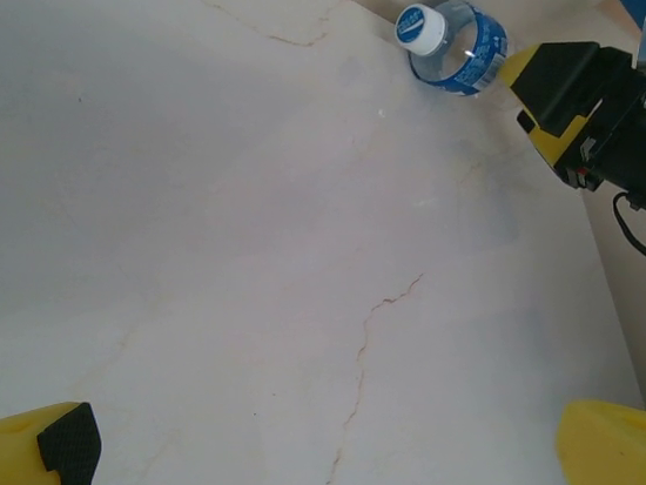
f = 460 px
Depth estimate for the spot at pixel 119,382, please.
About 6.4 inches.
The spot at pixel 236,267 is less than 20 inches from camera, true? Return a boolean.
True
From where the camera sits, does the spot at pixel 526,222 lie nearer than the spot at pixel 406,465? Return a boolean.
False
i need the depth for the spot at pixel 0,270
Close to 5.8 inches.
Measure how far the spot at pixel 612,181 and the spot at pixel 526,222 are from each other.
Estimated: 4.4 inches.
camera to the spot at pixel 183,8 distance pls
Estimated at 9.2 inches.
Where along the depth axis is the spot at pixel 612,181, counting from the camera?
Estimated at 13.8 inches.
